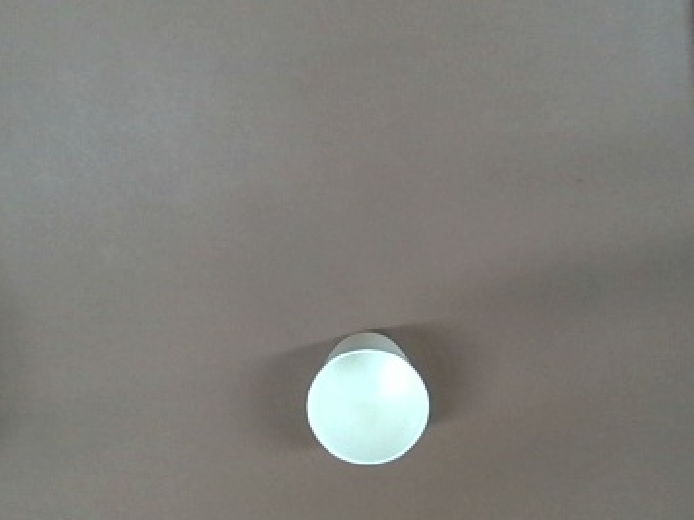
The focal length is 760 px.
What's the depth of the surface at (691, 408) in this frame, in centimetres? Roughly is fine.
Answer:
About 56 cm
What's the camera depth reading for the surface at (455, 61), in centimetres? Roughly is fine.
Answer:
About 52 cm
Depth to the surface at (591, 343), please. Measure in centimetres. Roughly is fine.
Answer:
About 55 cm
